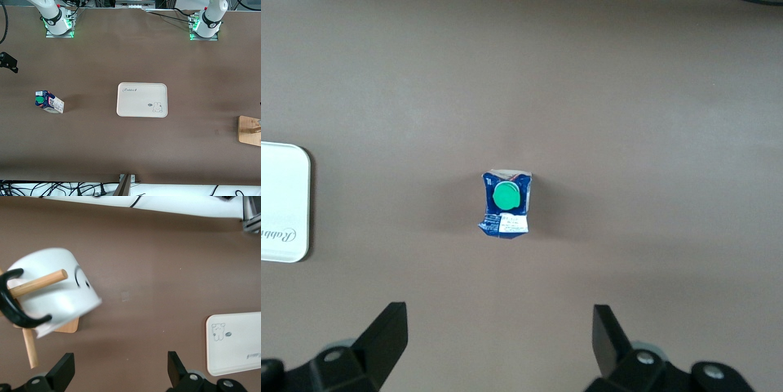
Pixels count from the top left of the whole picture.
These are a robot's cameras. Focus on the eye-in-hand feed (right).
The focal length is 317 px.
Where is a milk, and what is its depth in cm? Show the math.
Pixel: (503, 203)
Opposite edges: (486, 202), (527, 205)
Size in pixels = √((527 - 486)² + (205 - 202)²) = 41 px
Physical size ≈ 5.1 cm
Distance from the camera = focal length · physical size / size in pixels = 317 · 5.1 / 41 = 39.4 cm
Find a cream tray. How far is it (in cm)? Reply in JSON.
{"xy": [280, 200], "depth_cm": 57.8}
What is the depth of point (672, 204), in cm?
57.8
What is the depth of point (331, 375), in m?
0.097
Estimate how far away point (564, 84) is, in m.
0.557
